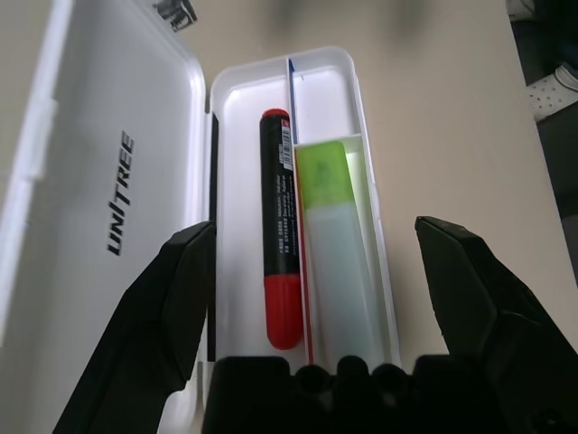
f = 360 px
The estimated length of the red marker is 12.4 cm.
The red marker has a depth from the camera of 17.0 cm.
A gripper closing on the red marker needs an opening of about 1.6 cm.
